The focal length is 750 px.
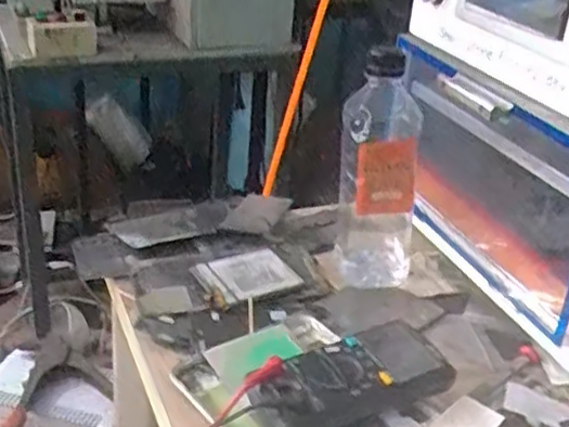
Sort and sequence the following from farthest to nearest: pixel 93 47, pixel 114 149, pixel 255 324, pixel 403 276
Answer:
1. pixel 114 149
2. pixel 93 47
3. pixel 403 276
4. pixel 255 324

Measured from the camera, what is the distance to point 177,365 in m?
0.514

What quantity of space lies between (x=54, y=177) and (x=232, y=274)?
199.0 cm

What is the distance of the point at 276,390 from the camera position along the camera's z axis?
1.482ft

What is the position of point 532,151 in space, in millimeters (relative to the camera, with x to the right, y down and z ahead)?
(173, -43, 525)

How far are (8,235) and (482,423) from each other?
161.3cm

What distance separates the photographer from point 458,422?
0.464m

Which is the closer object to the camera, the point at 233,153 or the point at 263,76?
the point at 263,76

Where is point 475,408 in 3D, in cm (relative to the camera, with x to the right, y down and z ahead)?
(11.9, 12.1, 46.8)

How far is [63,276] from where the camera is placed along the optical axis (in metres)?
1.729

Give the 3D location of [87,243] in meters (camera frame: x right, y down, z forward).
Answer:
(-0.177, 0.027, 0.667)

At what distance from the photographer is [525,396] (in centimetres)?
51.9

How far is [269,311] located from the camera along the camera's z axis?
574 mm

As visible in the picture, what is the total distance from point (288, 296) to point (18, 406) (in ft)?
1.757

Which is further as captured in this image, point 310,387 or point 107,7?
point 107,7

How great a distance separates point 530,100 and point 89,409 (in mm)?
705

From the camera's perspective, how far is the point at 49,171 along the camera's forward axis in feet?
7.922

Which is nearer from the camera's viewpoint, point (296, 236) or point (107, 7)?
point (296, 236)

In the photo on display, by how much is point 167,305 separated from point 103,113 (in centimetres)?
154.5

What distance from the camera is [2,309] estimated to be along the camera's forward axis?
1.679m

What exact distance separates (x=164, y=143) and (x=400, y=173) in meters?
1.571

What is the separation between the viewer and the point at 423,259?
0.677 meters

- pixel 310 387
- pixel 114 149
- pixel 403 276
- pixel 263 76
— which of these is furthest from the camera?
pixel 114 149
